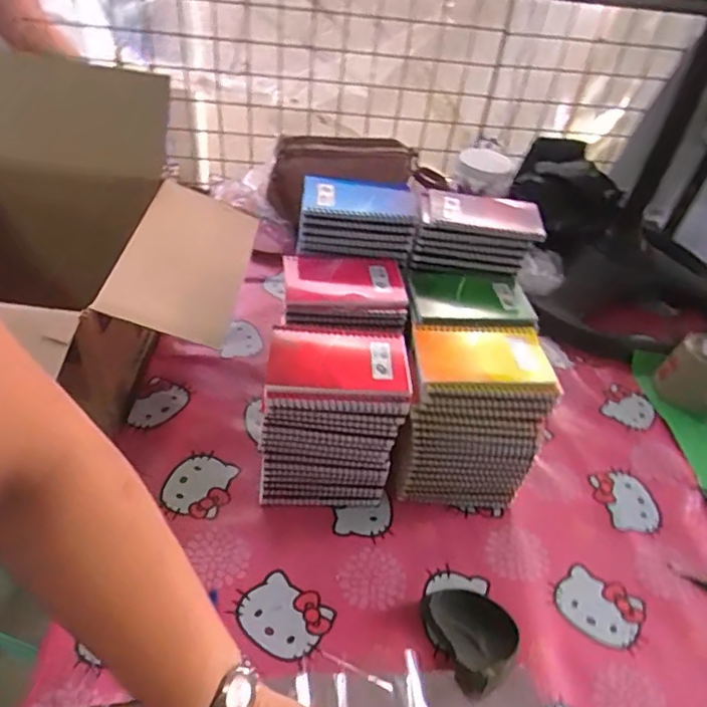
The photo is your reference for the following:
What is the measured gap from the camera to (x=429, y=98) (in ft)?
3.50

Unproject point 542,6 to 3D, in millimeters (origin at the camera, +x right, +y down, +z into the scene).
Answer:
(318, -583, 957)

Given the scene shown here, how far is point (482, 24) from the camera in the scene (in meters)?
0.99

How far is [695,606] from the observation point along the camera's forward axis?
0.59m

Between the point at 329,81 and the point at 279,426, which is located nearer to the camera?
the point at 279,426

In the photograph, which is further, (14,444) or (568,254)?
(568,254)

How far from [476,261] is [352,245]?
15.0 centimetres

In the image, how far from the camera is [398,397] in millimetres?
519

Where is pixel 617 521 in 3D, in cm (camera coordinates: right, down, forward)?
(30.2, 19.3, 65.3)

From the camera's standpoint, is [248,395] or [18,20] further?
[18,20]

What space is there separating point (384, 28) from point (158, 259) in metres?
0.63

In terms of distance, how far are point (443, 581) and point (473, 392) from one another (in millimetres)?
203

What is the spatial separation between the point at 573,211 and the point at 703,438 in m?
0.50

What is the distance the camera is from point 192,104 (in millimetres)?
1043

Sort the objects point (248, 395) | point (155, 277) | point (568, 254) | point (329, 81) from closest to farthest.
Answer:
point (155, 277) → point (248, 395) → point (568, 254) → point (329, 81)

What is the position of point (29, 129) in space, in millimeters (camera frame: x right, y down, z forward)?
(-500, -346, 879)

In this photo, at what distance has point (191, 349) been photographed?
30.95 inches

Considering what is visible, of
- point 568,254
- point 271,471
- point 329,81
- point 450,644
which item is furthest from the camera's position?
point 329,81

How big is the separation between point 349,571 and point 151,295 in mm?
367

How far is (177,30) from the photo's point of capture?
0.96 metres

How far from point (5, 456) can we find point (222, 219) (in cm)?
56.5

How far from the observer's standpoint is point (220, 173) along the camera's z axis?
44.24 inches

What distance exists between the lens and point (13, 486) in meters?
0.28
